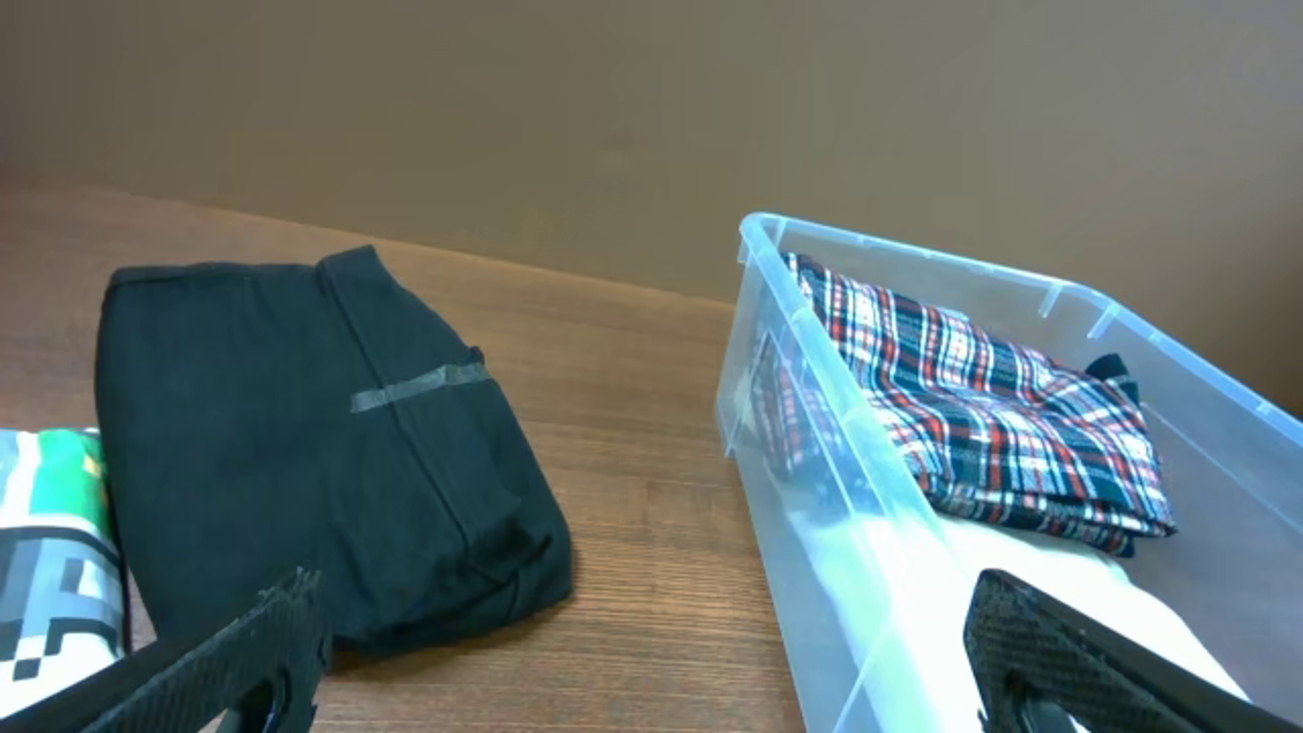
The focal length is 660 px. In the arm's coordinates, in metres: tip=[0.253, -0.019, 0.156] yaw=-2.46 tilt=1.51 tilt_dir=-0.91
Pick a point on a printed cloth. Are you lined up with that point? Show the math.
Printed cloth: pixel (62, 567)
Where the gripper would land if lowered vertically: below the image
Error right in the image ≈ -0.177 m
Error up in the image ≈ 0.098 m
Image right, in the arm's axes = (cos(yaw), sin(yaw)) = (cos(-2.46), sin(-2.46)) = (-0.777, -0.630)
Image up, in the arm's axes = (-sin(yaw), cos(yaw)) = (0.630, -0.777)
Move = error right × image right + error up × image up = -0.177 × (-0.777, -0.630) + 0.098 × (0.630, -0.777) = (0.199, 0.035) m
Target = tip + move = (0.253, -0.019) + (0.199, 0.035) = (0.452, 0.016) m
Distance to move = √(0.199² + 0.035²) = 0.202 m
Lined up (within 0.02 m)? 0.202 ≥ 0.02, so no
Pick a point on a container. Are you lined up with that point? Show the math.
Container: pixel (880, 670)
Where the gripper would land if lowered vertically: below the image
Error right in the image ≈ 0.099 m
Error up in the image ≈ 0.069 m
Image right, in the arm's axes = (cos(yaw), sin(yaw)) = (cos(-2.46), sin(-2.46)) = (-0.777, -0.630)
Image up, in the arm's axes = (-sin(yaw), cos(yaw)) = (0.630, -0.777)
Move = error right × image right + error up × image up = 0.099 × (-0.777, -0.630) + 0.069 × (0.630, -0.777) = (-0.033, -0.116) m
Target = tip + move = (0.253, -0.019) + (-0.033, -0.116) = (0.220, -0.135) m
Distance to move = √((-0.033)² + (-0.116)²) = 0.121 m
Lined up (within 0.02 m)? 0.121 ≥ 0.02, so no
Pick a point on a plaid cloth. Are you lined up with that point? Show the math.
Plaid cloth: pixel (1021, 436)
Where the gripper would land if lowered vertically: below the image
Error right in the image ≈ 0.219 m
Error up in the image ≈ 0.215 m
Image right, in the arm's axes = (cos(yaw), sin(yaw)) = (cos(-2.46), sin(-2.46)) = (-0.777, -0.630)
Image up, in the arm's axes = (-sin(yaw), cos(yaw)) = (0.630, -0.777)
Move = error right × image right + error up × image up = 0.219 × (-0.777, -0.630) + 0.215 × (0.630, -0.777) = (-0.035, -0.305) m
Target = tip + move = (0.253, -0.019) + (-0.035, -0.305) = (0.218, -0.324) m
Distance to move = √((-0.035)² + (-0.305)²) = 0.307 m
Lined up (within 0.02 m)? 0.307 ≥ 0.02, so no
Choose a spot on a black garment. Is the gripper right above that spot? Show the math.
Black garment: pixel (281, 471)
Where the gripper would land if lowered vertically: below the image
Error right in the image ≈ -0.127 m
Error up in the image ≈ 0.152 m
Image right, in the arm's axes = (cos(yaw), sin(yaw)) = (cos(-2.46), sin(-2.46)) = (-0.777, -0.630)
Image up, in the arm's axes = (-sin(yaw), cos(yaw)) = (0.630, -0.777)
Move = error right × image right + error up × image up = -0.127 × (-0.777, -0.630) + 0.152 × (0.630, -0.777) = (0.194, -0.038) m
Target = tip + move = (0.253, -0.019) + (0.194, -0.038) = (0.447, -0.057) m
Distance to move = √(0.194² + (-0.038)²) = 0.198 m
Lined up (within 0.02 m)? 0.198 ≥ 0.02, so no
